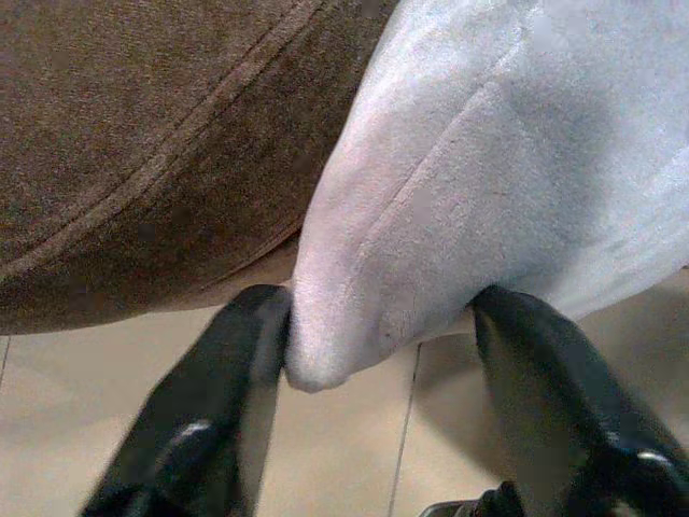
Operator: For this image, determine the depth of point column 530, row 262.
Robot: It's roughly 9.3 centimetres from the lens.
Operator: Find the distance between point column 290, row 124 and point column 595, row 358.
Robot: About 10.2 centimetres, straight-line.
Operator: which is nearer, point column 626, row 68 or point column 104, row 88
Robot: Point column 626, row 68 is nearer.
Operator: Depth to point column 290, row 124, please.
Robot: Roughly 13.3 centimetres.
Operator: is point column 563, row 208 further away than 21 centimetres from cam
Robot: nope
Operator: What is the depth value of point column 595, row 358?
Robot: I'd say 7.0 centimetres.
